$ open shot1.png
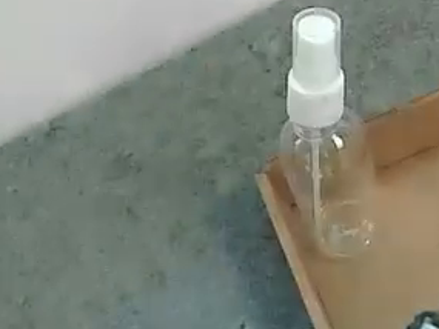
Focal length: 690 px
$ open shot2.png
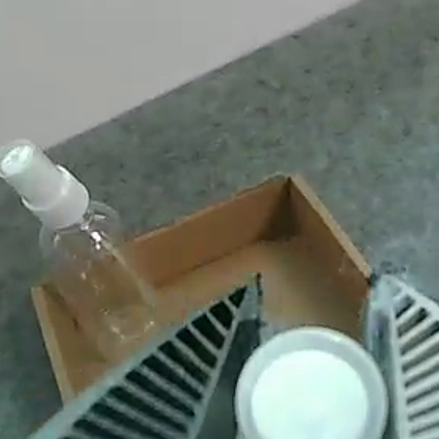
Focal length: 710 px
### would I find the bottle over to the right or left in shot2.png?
left

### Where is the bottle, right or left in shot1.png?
right

